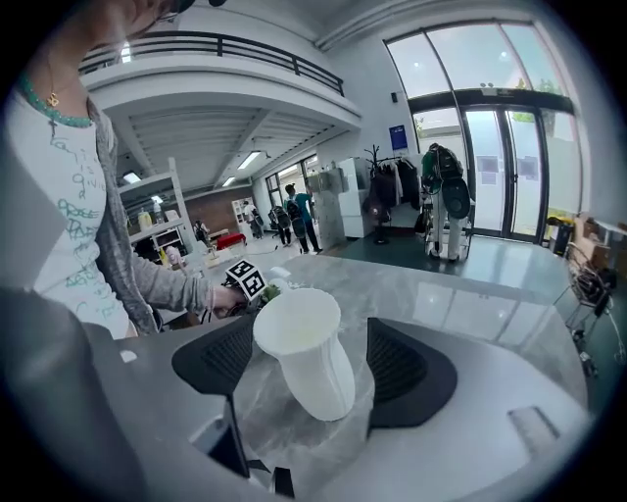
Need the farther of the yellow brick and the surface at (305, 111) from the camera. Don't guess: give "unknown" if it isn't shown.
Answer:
unknown
Does the camera see the surface at (262, 115) at a greater distance than the cream fluted vase? Don't guess: give "unknown" if it isn't shown.
Answer:
yes
From the surface at (317, 163), how far is the surface at (351, 300), in centimeters?
Answer:
Best guess: 410 cm.
